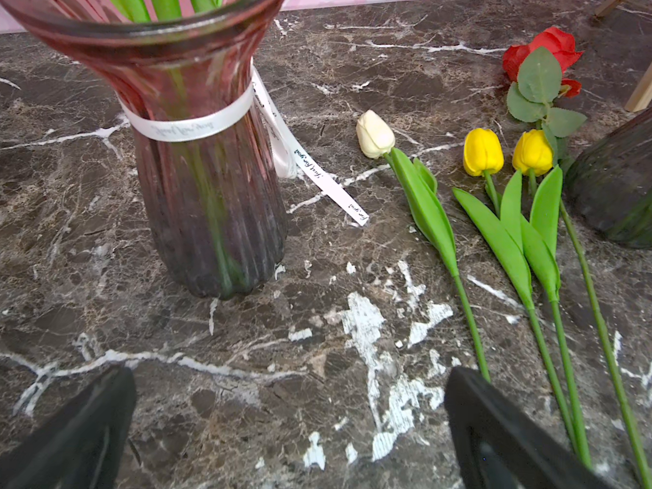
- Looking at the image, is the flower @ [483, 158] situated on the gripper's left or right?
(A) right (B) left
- A
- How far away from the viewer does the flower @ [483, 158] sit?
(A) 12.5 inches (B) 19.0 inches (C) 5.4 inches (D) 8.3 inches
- A
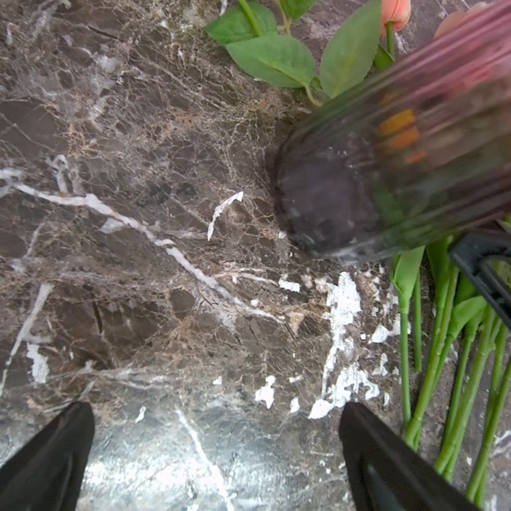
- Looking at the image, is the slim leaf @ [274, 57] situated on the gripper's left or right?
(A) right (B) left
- A
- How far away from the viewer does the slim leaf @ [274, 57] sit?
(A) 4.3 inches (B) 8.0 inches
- B
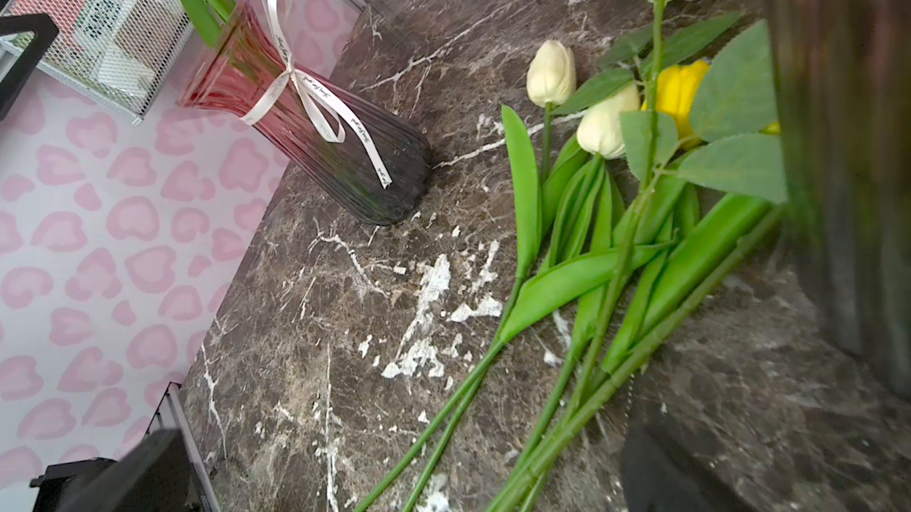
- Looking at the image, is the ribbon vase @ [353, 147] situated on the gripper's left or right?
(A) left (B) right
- A
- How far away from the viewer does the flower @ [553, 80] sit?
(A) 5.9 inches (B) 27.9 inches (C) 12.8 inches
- C
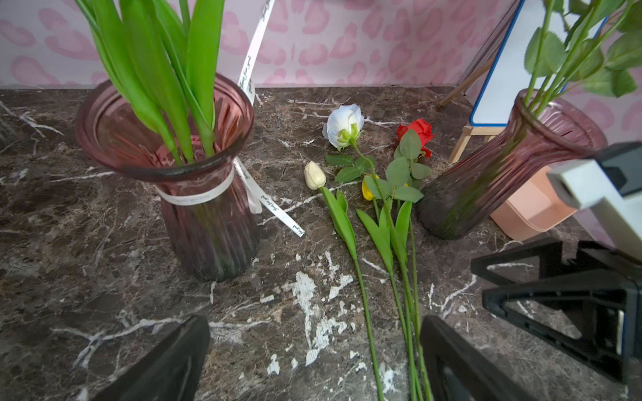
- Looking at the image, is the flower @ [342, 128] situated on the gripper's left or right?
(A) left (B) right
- B
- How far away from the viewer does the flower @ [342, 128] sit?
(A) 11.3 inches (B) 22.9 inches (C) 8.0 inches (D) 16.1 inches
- D
